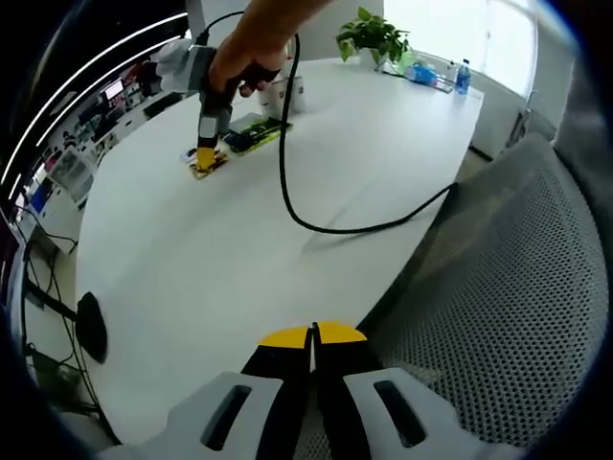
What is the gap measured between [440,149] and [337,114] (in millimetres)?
212

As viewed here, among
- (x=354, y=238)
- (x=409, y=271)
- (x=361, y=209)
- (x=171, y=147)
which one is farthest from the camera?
(x=171, y=147)

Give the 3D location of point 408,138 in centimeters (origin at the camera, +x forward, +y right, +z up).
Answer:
(29.8, 17.1, 16.0)

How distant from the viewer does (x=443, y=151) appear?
0.28 meters

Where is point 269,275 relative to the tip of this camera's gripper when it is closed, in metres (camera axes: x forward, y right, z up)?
(0.048, -0.033, 0.011)

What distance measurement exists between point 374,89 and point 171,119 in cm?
70.4

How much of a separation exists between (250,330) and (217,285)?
0.175 feet

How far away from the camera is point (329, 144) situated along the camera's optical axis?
0.952 ft

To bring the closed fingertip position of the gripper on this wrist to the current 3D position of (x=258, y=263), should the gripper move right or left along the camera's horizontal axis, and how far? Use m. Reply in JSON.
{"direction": "left", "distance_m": 0.045}

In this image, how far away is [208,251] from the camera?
0.626ft

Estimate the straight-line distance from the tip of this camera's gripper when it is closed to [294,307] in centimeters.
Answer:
3.4

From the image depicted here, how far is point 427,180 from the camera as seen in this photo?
23.2cm

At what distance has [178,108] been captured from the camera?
621 mm

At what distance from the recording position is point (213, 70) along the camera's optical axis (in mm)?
153

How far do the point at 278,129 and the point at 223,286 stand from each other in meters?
0.27

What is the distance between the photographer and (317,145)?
11.41 inches

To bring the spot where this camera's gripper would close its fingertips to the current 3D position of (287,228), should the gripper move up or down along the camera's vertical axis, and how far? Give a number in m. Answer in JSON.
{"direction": "up", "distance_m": 0.052}

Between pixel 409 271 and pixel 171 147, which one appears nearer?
pixel 409 271

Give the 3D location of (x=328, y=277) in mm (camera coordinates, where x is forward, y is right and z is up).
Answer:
(168, 15, -40)

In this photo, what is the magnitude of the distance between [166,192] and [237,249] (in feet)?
0.62

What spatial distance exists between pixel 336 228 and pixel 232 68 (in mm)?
210

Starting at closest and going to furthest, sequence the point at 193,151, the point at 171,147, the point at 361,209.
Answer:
the point at 361,209 → the point at 193,151 → the point at 171,147

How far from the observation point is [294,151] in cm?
28.3

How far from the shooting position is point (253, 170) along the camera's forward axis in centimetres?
26.4

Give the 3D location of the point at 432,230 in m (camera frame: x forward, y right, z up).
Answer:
(0.189, 0.131, 0.000)

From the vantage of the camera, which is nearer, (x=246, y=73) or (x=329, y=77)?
(x=246, y=73)

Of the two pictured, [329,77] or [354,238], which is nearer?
[354,238]
